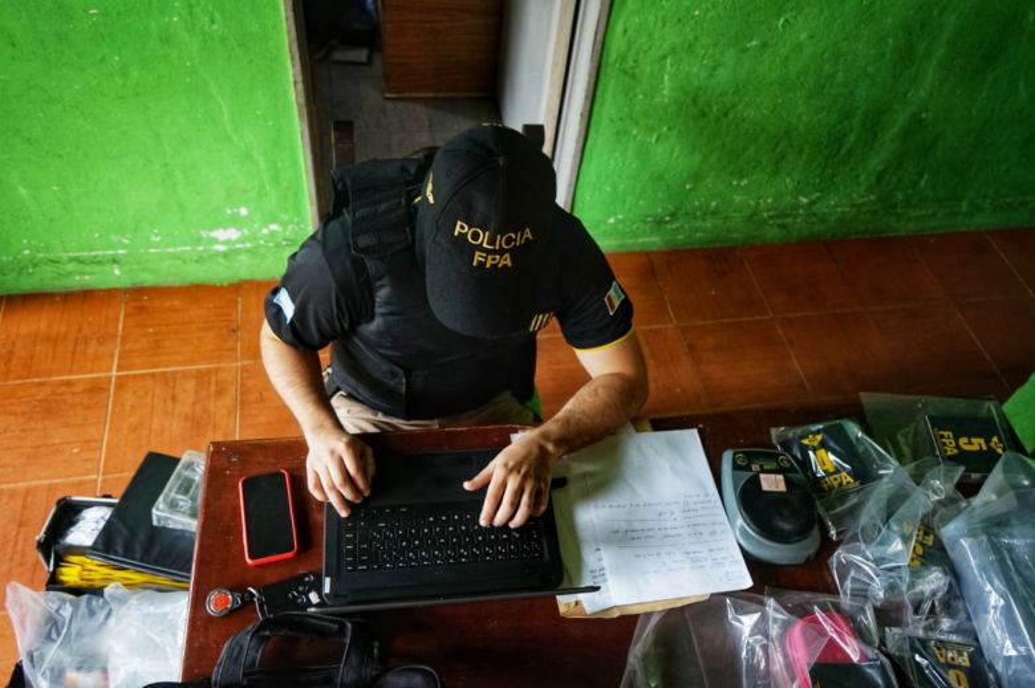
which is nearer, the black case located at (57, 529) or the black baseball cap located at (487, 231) The black baseball cap sits closer.
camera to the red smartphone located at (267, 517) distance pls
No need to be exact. 1.3 metres or so.
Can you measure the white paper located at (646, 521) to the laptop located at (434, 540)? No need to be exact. They're about 0.3 metres apart.
